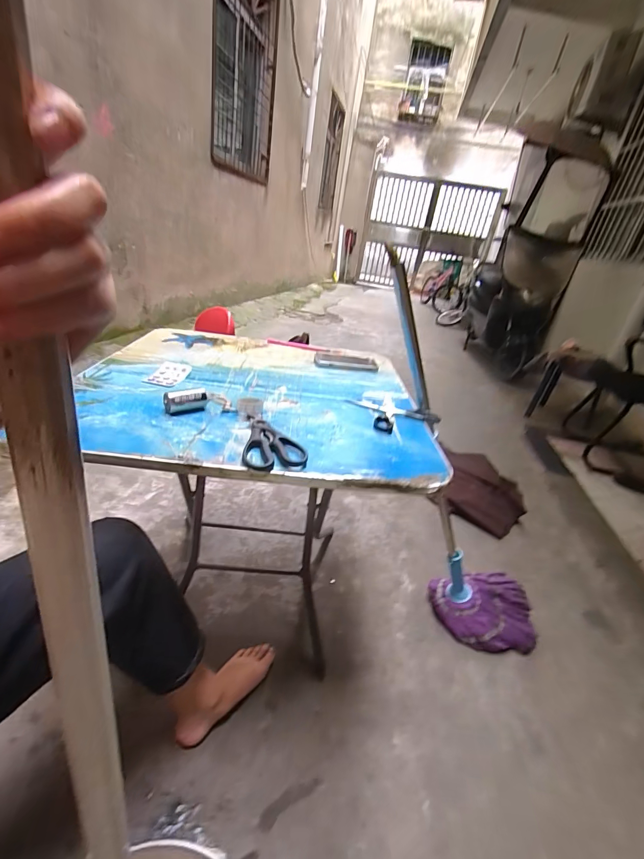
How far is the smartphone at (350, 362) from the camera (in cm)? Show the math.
Edges: (313, 359), (378, 366)
Real size across the view: about 15.6 cm
Size in the image = sqrt((378 - 313)^2 + (366 - 359)^2) = 65 px
Focal length: about 370 px
Distance = focal length * real size / size in the image = 370 * 15.6 / 65 = 88.8 cm
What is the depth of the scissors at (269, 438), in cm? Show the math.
Edges: (259, 400), (259, 471)
Real size across the view: about 10.4 cm
Size in the image = 471 - 400 = 71 px
Distance = focal length * real size / size in the image = 370 * 10.4 / 71 = 54.2 cm
